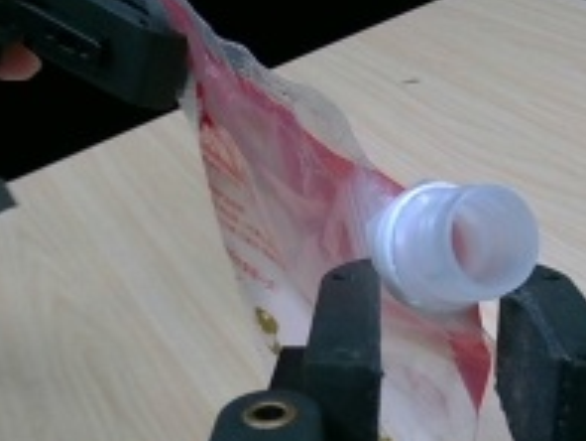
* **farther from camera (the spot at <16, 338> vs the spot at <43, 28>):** the spot at <16, 338>
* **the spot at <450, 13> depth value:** 61.4 cm
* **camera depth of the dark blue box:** dark blue box not found
